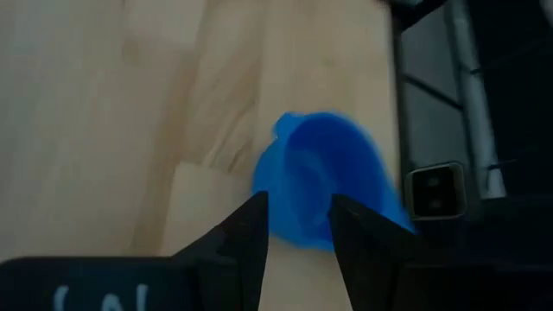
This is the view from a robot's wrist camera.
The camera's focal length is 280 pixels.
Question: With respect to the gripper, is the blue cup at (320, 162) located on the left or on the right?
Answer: right

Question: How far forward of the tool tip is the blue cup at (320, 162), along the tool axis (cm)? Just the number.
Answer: 9

